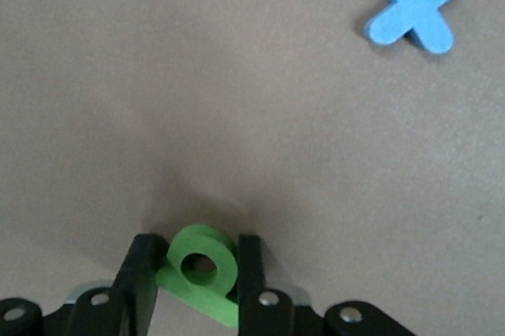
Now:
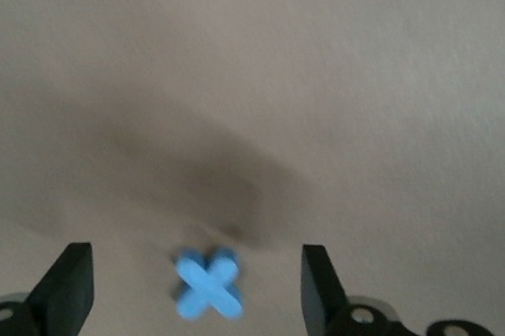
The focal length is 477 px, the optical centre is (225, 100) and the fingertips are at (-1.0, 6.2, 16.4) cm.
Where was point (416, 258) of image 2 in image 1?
out of view
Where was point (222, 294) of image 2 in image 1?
[431, 14]
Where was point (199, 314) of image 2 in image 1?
[394, 36]
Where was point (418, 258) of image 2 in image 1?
out of view
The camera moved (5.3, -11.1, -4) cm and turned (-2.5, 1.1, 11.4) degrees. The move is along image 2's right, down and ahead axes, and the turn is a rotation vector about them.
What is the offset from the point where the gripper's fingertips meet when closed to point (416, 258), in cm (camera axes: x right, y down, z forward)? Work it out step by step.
Same point in image 1: out of view, so can't triangulate
Estimated depth ≈ 17.9 cm
Right of the camera = (x − centre x) × depth / focal length = (416 − 225) × 17.9 / 477 = 7.2 cm
Down from the camera = (y − centre y) × depth / focal length = (258 − 100) × 17.9 / 477 = 5.9 cm
From the fingertips = (right, down, depth) − fingertips = (7.2, 5.9, 17.9) − (-1.0, 6.2, 16.4) = (8.2, -0.3, 1.5) cm
If I closed now, would that point be between the fingertips? no
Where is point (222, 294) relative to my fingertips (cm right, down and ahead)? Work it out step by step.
Same point in image 1: (431, 14)
Lens distortion: small
Corrected for the turn = (431, 14) rotated by (2.5, -1.1, -11.4) degrees = (399, -45)
Disparity in y = -45 − 294 = -339 px
Pixels from centre = -45 − 100 = -145 px
Depth = (focal length × move down − pixels from centre × move ahead) / disparity = (477 × (-11.1) − (-145) × (-4)) / (-339) = (-5294.7 − 580) / (-339) = -5874.7 / (-339) = 17.3 cm
Right of the camera = (x − centre x) × depth / focal length = (222 − 225) × 17.3 / 477 = -0.1 cm
Down from the camera = (y − centre y) × depth / focal length = (294 − 100) × 17.3 / 477 = 7.0 cm
From the fingertips = (right, down, depth) − fingertips = (-0.1, 7.0, 17.3) − (-1.0, 6.2, 16.4) = (0.9, 0.8, 0.9) cm
If I closed now, would that point be between the fingertips? maybe
